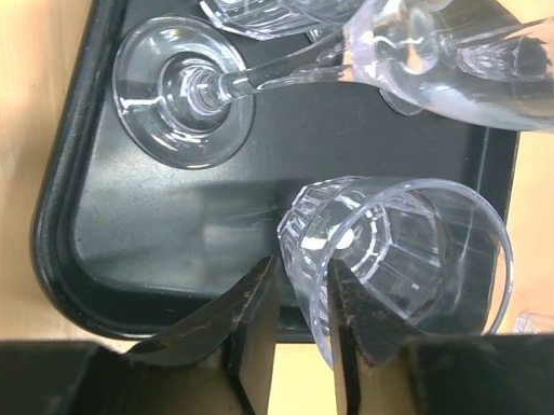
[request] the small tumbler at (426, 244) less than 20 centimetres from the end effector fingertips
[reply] Yep.
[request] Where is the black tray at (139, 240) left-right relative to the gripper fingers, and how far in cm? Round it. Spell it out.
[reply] Seven centimetres left.
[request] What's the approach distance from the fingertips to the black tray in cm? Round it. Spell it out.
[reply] Two centimetres.
